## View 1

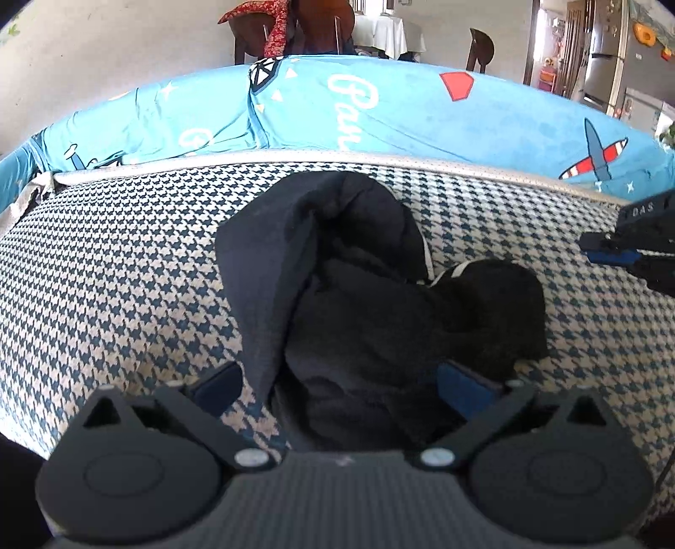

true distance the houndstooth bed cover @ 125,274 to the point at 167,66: 158cm
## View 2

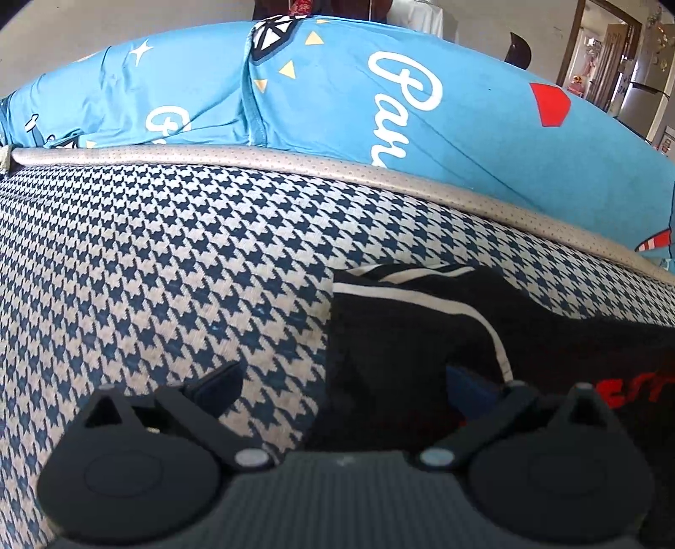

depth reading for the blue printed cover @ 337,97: 30cm
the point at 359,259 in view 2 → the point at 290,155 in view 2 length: 16cm
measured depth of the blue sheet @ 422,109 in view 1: 45cm
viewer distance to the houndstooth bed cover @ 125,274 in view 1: 32cm
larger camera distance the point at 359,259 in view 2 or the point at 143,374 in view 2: the point at 359,259 in view 2
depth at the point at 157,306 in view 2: 21cm
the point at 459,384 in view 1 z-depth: 12cm
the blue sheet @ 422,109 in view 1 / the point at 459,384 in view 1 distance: 48cm
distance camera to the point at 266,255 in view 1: 20cm
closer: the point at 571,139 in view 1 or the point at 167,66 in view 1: the point at 571,139 in view 1
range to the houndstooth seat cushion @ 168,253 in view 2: 24cm
